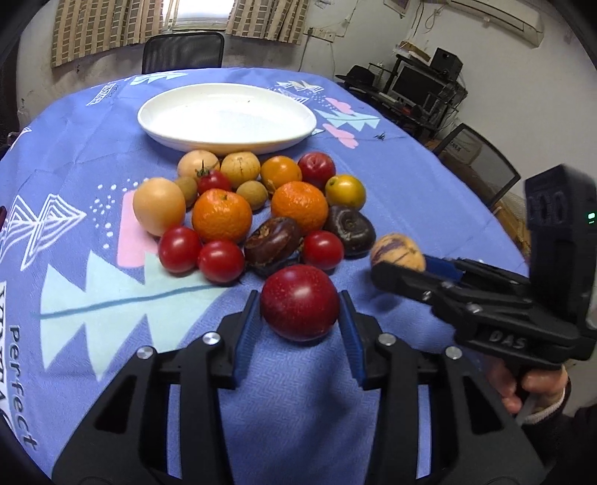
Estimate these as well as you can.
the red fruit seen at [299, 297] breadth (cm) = 3.9
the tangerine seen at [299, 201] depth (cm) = 17.1
